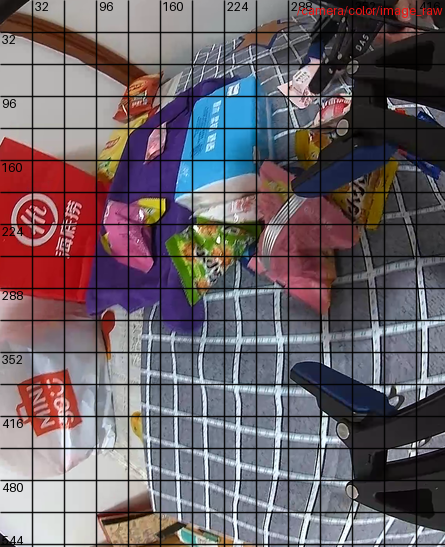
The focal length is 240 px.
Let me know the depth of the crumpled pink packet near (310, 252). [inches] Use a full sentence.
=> The depth of the crumpled pink packet near (310, 252) is 5.8 inches.
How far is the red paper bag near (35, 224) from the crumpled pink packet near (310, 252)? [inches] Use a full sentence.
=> Measured point to point, the red paper bag near (35, 224) and the crumpled pink packet near (310, 252) are 14.9 inches apart.
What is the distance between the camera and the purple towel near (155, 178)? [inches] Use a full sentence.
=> The camera sees the purple towel near (155, 178) at a depth of 13.5 inches.
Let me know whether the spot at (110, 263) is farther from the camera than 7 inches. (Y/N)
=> Y
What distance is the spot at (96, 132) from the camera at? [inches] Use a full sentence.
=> Along the camera's viewing axis, the spot at (96, 132) is 19.0 inches out.
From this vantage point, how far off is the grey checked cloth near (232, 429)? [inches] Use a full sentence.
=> From the viewpoint of this photo, the grey checked cloth near (232, 429) is 7.3 inches away.
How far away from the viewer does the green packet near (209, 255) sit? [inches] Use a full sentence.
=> The distance between the lens and the green packet near (209, 255) is 8.0 inches.
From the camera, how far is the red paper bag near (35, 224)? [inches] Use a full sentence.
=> The scene depth at the red paper bag near (35, 224) is 11.0 inches.
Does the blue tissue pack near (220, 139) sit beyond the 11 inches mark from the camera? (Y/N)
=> N
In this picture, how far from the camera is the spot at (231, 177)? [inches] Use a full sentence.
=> Along the camera's viewing axis, the spot at (231, 177) is 7.0 inches out.
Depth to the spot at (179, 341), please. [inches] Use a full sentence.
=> Measured from the camera, the spot at (179, 341) is 9.4 inches away.
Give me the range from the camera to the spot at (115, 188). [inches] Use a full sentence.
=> The estimated depth of the spot at (115, 188) from the camera is 14.8 inches.
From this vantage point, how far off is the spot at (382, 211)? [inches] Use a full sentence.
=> From the viewpoint of this photo, the spot at (382, 211) is 5.8 inches away.
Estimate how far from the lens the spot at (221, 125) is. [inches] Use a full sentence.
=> The distance between the lens and the spot at (221, 125) is 7.7 inches.
